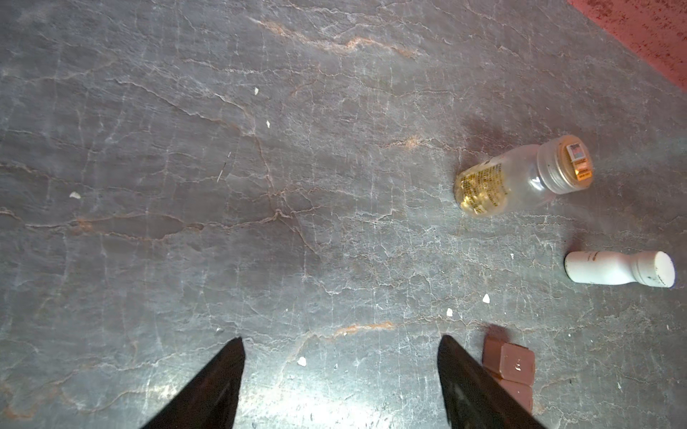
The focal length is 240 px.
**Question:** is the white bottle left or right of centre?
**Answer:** right

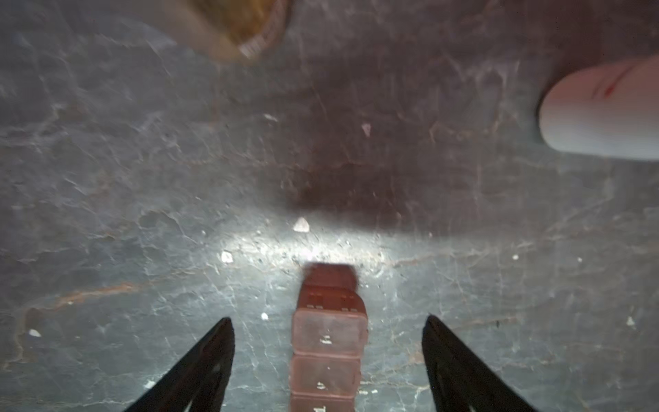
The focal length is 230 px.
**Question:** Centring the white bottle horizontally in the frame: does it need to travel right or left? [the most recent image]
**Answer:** left

